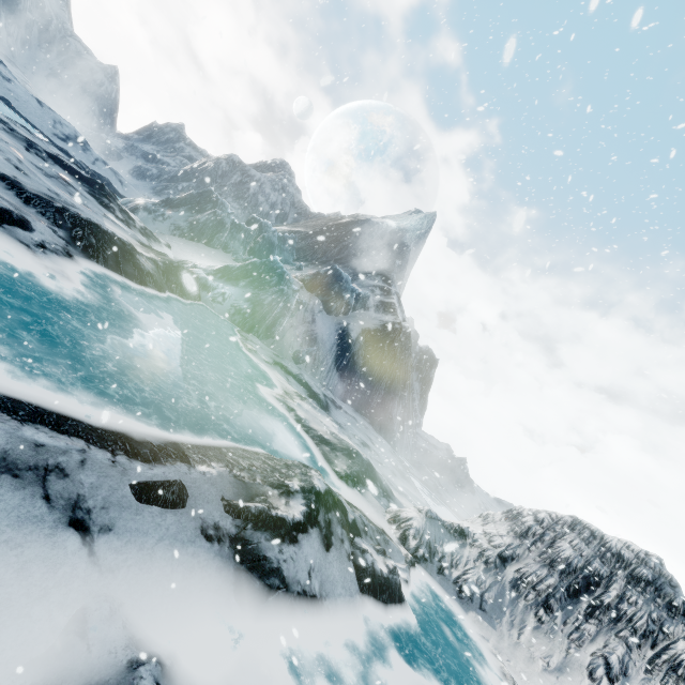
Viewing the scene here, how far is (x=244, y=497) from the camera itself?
5.85 meters

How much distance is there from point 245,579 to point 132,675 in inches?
80.3

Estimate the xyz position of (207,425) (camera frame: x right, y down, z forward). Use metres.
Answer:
(-3.34, 2.05, 8.46)

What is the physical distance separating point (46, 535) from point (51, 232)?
11.0 m

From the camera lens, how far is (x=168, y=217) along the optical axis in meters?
32.7

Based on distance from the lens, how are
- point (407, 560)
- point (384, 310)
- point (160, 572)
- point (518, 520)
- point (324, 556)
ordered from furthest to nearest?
point (384, 310) → point (518, 520) → point (407, 560) → point (324, 556) → point (160, 572)

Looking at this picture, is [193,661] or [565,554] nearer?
[193,661]

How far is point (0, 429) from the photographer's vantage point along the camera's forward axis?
3.62 metres

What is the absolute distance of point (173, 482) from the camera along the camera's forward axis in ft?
15.6

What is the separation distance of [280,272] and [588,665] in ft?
90.9

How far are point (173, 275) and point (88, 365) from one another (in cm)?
1249

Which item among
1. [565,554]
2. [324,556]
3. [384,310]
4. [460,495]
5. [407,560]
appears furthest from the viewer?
[384,310]

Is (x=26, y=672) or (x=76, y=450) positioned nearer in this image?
(x=26, y=672)

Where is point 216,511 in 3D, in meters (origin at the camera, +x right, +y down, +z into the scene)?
(-1.91, 2.56, 5.21)

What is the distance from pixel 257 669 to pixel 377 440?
22.3 m

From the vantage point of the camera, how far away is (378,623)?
6559mm

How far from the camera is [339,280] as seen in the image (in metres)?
35.9

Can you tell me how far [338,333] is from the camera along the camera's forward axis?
33188 millimetres

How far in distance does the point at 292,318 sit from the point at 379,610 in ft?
82.9

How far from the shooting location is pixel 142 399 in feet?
24.0

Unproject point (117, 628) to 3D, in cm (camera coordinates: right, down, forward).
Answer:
(-209, 265, 318)

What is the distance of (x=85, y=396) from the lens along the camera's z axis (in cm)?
589
